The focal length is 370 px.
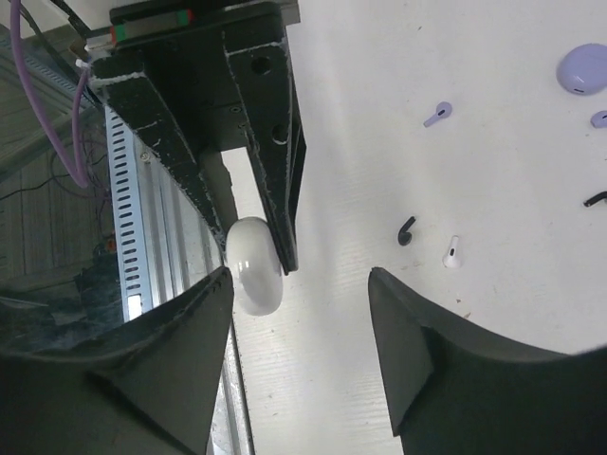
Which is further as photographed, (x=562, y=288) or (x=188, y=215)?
(x=188, y=215)

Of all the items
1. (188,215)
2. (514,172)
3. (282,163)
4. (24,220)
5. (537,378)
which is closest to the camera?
(537,378)

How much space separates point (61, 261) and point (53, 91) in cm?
53.7

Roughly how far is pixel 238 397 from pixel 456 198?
30.8 cm

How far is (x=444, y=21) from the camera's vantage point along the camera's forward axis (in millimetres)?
411

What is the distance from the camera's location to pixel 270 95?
0.467ft

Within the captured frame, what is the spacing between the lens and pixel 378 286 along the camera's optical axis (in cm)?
12.6

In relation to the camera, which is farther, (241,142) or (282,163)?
(241,142)

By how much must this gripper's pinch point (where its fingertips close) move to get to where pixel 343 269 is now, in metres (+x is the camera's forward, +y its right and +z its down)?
(0.238, 0.042, 0.024)

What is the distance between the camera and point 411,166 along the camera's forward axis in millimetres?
392

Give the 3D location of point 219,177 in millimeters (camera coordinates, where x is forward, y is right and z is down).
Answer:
(195, -45, -28)

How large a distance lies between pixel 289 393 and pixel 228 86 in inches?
12.50

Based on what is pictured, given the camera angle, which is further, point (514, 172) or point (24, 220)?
point (24, 220)

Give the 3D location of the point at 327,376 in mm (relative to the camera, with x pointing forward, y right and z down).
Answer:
(374, 23, 149)

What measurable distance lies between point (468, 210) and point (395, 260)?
0.293 feet

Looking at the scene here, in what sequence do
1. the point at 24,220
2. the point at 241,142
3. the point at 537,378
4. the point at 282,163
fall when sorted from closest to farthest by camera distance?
the point at 537,378 → the point at 282,163 → the point at 241,142 → the point at 24,220

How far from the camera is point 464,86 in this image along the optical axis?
396 mm

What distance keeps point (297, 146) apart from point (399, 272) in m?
0.219

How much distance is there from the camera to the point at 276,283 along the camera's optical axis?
180 mm

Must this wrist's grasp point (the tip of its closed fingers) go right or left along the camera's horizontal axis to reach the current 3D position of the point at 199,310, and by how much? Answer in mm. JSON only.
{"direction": "left", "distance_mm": 27}

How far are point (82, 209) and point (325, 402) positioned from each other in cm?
114.6

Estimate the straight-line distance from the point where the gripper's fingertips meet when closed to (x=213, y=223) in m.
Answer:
0.058

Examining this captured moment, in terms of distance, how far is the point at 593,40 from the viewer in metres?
0.379

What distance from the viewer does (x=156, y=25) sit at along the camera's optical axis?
12.9 cm

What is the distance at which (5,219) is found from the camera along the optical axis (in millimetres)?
1266

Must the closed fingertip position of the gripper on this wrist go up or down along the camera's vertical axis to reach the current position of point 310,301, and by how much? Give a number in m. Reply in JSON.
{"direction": "down", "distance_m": 0.058}

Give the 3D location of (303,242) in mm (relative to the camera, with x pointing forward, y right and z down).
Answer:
(400, -1, 13)
